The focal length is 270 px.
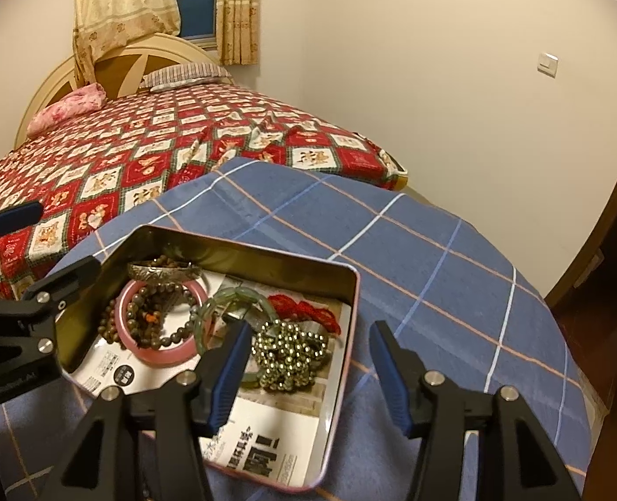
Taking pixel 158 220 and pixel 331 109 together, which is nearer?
pixel 158 220

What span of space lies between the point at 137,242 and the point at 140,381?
12.7 centimetres

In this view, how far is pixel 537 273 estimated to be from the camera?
2.990 ft

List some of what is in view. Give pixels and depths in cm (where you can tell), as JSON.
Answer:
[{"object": "red patterned quilt", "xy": [139, 156], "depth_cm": 42.6}, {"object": "red knot tassel", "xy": [306, 310], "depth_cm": 18.9}, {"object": "silver bangle", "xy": [164, 272]}, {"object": "tablecloth", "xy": [438, 275], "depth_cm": 25.7}, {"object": "pink bangle", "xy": [169, 351]}, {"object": "shallow metal tin", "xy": [253, 254], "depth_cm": 20.7}]

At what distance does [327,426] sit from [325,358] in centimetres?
5.0

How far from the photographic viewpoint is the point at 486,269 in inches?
10.30

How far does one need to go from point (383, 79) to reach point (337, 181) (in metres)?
1.455

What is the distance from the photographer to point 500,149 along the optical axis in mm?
927

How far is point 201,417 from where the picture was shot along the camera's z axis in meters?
0.061

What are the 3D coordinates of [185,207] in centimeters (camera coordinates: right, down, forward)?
(-15.3, -5.5, 30.7)

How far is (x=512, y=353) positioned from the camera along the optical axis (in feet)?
0.599

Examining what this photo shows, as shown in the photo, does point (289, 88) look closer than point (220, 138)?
No

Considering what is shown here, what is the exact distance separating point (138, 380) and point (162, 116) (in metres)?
0.903

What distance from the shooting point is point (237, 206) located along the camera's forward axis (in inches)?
12.34

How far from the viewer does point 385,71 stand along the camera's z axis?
1335mm

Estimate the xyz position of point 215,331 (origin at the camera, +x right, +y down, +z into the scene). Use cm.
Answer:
(-7.1, 6.1, 19.0)

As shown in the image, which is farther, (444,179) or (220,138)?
(444,179)

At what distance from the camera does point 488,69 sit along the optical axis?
2.629 feet
